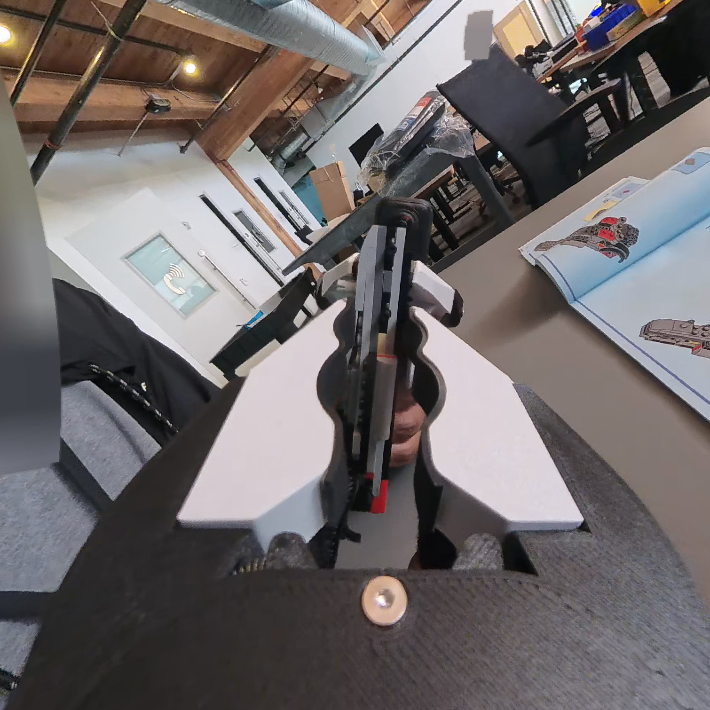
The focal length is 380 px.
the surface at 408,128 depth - 1.50 m.
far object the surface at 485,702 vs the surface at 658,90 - The surface at 658,90.
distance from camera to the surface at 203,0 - 2.43 m.
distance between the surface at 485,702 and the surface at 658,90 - 4.10 m.
